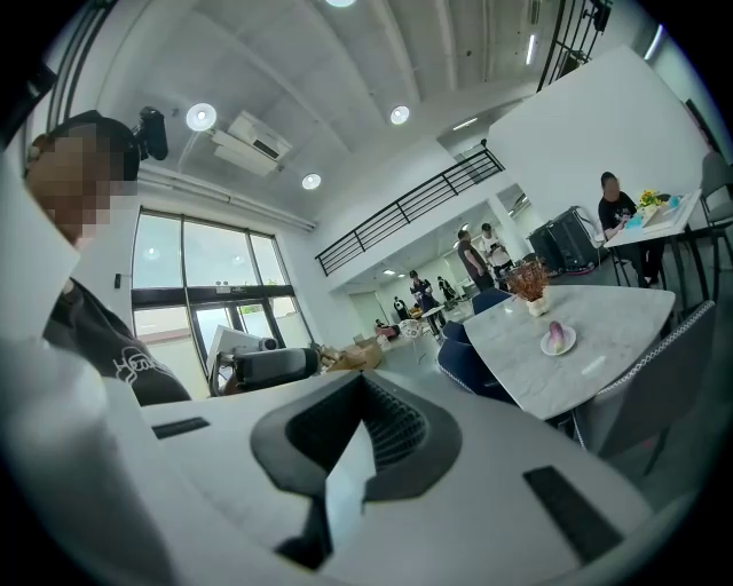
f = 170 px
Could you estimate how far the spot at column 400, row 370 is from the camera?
304.5 centimeters.
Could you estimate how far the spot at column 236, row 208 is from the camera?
339.3 centimeters.
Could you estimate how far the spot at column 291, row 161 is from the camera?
417.6 centimeters.
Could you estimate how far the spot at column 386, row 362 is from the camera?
398.6 centimeters.
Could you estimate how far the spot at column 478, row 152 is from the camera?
355.9 centimeters.
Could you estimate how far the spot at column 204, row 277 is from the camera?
266.5 centimeters.
